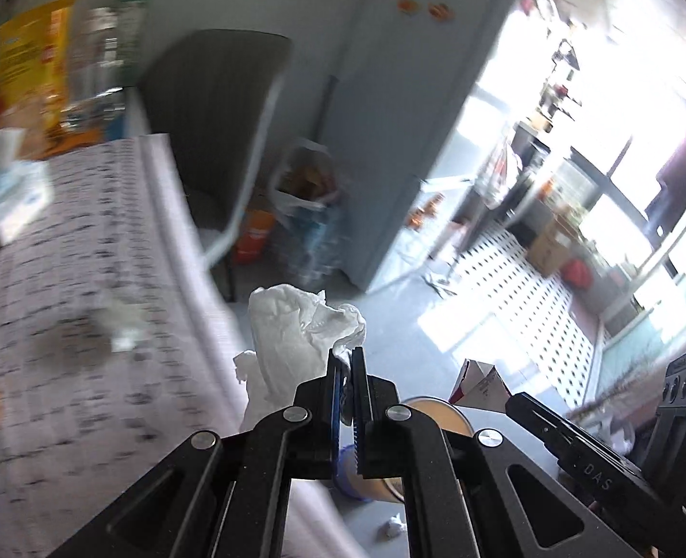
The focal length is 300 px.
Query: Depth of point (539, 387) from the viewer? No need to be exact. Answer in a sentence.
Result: The estimated depth of point (539, 387) from the camera is 1238 mm.
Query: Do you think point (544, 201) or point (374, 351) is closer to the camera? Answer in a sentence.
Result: In the depth comparison of point (544, 201) and point (374, 351), the closer one is point (374, 351).
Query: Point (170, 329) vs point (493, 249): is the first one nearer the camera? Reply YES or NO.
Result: YES.
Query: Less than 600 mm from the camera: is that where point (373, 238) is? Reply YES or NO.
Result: NO.
